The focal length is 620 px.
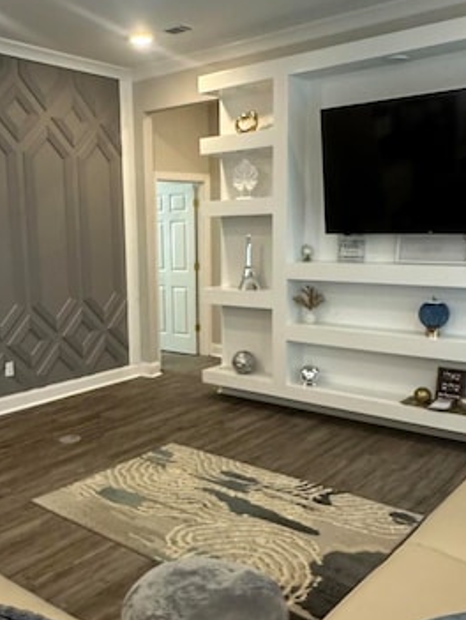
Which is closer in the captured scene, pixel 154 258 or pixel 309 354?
pixel 309 354

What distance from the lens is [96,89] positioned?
534 centimetres

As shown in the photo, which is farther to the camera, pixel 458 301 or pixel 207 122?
pixel 207 122

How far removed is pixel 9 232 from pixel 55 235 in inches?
17.1

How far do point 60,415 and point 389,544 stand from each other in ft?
9.03

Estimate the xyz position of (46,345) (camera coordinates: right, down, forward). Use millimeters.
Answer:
(-1570, 306, 5046)

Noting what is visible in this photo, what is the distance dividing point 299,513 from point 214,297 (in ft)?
7.84

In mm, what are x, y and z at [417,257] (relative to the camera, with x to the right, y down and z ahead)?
(1243, -350, 4445)

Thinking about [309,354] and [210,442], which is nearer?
[210,442]

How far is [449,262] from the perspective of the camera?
4317 mm

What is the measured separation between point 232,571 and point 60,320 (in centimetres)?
362

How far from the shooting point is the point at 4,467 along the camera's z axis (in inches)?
142

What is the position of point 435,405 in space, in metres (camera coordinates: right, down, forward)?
(1.32, 0.65, 4.26)

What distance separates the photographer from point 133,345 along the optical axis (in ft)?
19.2

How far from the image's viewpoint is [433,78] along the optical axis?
4278 mm

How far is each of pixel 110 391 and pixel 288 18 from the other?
3230mm

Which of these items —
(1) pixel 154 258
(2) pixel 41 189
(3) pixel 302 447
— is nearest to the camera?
(3) pixel 302 447

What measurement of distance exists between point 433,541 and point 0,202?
390 cm

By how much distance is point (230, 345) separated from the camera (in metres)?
5.40

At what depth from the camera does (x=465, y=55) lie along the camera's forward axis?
4157 millimetres

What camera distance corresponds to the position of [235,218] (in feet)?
17.4

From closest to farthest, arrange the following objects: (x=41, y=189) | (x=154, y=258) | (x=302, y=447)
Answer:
(x=302, y=447), (x=41, y=189), (x=154, y=258)

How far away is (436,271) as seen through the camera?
413 cm
